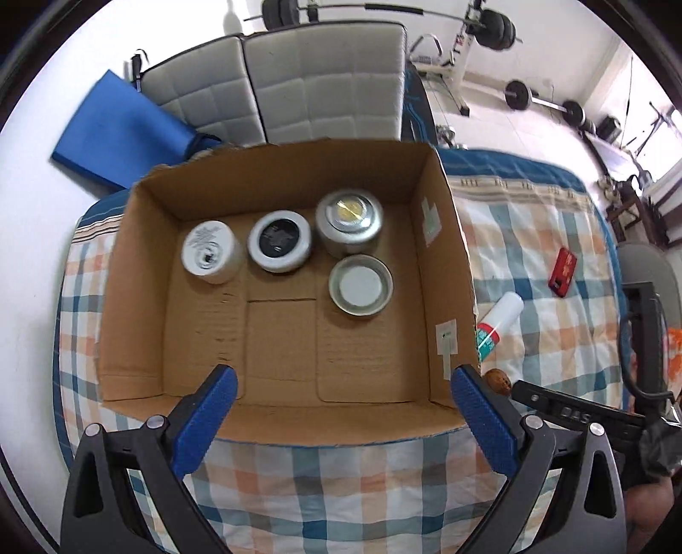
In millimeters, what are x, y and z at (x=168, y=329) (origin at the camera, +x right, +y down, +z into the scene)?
(-213, 50, 267)

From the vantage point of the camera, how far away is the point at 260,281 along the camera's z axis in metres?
0.281

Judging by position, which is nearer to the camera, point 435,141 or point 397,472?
point 397,472

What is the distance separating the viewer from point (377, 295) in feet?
0.821

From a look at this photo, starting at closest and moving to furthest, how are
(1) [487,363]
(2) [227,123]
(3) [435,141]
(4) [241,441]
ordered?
(4) [241,441]
(1) [487,363]
(2) [227,123]
(3) [435,141]

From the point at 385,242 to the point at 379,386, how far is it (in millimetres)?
156

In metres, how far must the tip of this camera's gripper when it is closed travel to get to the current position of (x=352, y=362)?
0.131

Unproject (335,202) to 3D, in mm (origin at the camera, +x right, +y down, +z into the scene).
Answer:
(-7, -83, 245)

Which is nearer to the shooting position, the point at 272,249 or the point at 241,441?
the point at 241,441

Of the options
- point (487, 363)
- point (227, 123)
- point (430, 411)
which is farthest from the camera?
point (227, 123)

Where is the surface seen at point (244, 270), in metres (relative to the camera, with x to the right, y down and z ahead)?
(-0.113, -0.020, 0.285)

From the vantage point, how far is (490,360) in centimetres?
24.8

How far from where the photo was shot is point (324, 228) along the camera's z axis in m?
0.241

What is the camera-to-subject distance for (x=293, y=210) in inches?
11.96

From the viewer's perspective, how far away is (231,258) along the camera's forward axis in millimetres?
256

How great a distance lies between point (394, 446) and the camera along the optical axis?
228 mm

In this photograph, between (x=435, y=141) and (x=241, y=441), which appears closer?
(x=241, y=441)

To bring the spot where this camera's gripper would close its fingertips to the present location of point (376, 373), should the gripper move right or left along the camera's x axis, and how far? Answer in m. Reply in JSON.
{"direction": "right", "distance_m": 0.034}

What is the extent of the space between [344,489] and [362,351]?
155 mm

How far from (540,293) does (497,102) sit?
2018 mm

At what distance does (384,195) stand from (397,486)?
325mm

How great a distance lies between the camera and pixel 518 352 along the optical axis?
249mm

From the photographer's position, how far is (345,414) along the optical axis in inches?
8.51

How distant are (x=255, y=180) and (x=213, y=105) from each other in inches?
23.64

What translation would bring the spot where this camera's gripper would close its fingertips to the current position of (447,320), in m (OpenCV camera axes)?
(0.091, -0.007, 0.080)

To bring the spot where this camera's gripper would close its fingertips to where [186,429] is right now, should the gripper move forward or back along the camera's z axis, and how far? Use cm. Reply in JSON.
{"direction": "back", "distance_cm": 6.6}

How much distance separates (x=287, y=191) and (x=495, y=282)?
0.863ft
